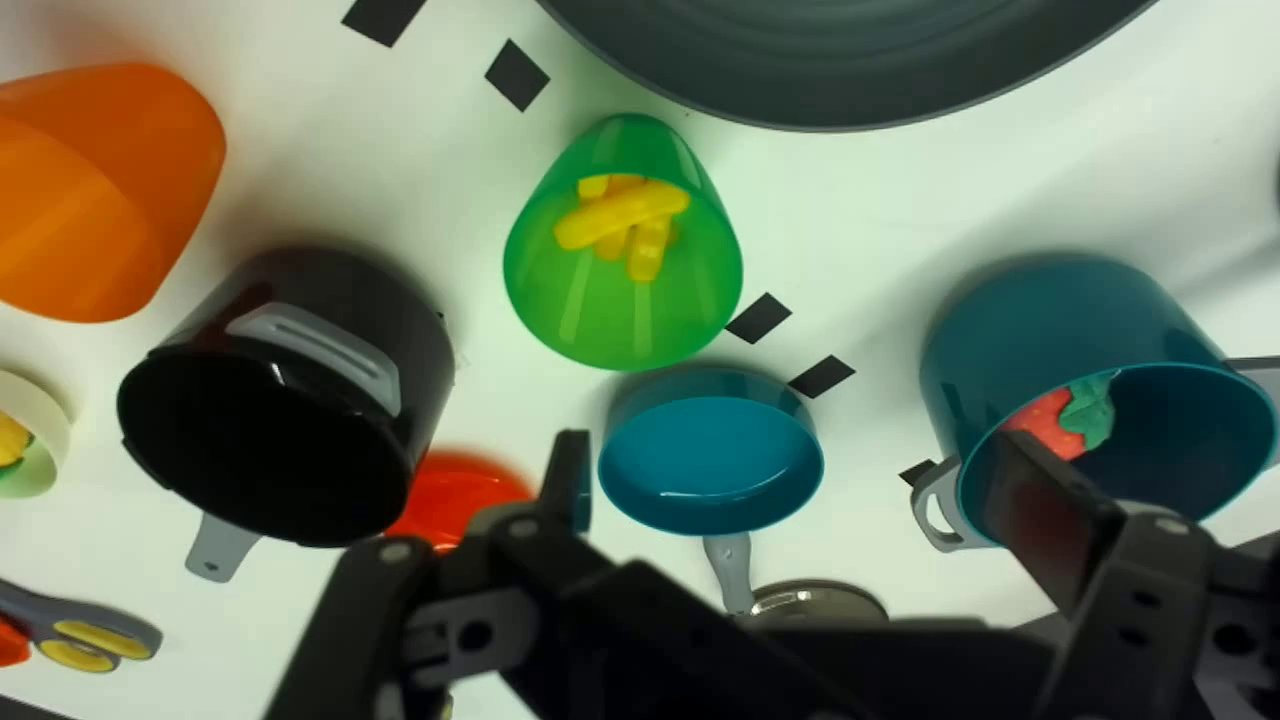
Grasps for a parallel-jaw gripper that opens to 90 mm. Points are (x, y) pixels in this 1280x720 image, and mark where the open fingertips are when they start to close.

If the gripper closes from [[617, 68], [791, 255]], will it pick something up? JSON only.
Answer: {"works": false, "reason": "slips"}

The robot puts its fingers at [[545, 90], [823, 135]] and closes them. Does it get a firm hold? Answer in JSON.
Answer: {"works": false, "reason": "slips"}

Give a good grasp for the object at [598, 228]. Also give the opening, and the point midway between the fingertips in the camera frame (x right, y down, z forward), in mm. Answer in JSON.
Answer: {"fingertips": [[517, 175], [741, 195]], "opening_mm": 90, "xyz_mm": [-5, -70, 293]}

